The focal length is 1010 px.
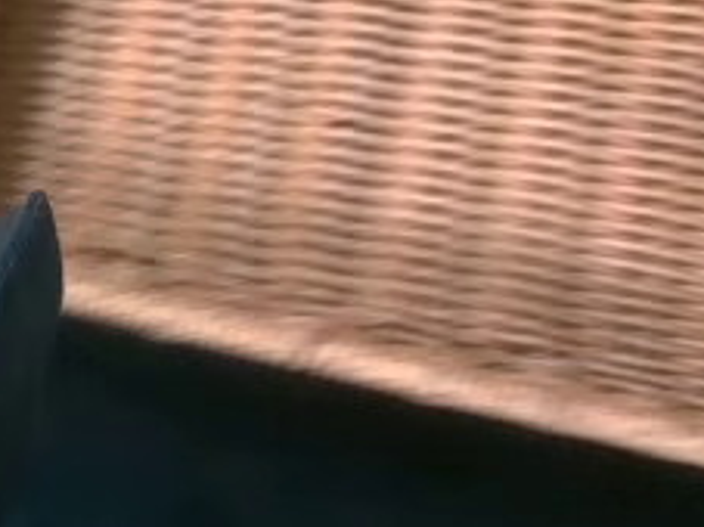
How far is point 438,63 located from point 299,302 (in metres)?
0.078

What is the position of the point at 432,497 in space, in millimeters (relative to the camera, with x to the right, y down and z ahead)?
(22, 64, 275)

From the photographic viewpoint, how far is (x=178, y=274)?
0.285 metres

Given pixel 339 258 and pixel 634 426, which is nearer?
pixel 634 426

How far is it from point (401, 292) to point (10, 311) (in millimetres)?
177

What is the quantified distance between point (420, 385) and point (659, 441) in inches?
2.01

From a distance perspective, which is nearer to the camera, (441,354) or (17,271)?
(17,271)

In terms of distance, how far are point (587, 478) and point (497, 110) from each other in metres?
0.105

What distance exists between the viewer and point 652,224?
0.277 metres

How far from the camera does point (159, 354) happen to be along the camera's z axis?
28.6cm

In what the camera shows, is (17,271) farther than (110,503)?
No

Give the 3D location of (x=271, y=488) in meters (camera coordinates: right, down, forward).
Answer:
(-0.022, 0.063, 0.279)

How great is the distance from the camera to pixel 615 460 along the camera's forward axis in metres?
0.272

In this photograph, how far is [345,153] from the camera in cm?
28.5

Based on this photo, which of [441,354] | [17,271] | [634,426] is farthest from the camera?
[441,354]

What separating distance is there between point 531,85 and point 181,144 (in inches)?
3.96

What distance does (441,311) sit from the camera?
278 mm

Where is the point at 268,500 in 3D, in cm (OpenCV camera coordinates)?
(-2.3, 6.6, 27.9)

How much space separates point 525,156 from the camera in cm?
28.2

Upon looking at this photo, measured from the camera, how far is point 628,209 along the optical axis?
0.278m

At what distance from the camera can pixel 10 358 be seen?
0.109 meters

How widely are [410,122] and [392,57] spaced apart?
0.020 metres

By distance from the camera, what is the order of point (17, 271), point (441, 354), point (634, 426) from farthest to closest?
point (441, 354), point (634, 426), point (17, 271)
